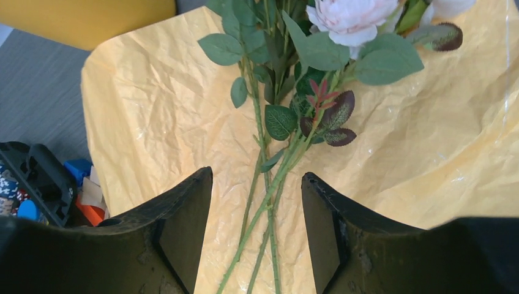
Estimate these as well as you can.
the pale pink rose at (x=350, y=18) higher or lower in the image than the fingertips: higher
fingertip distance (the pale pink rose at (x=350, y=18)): 131 mm
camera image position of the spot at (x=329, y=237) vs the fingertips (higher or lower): lower
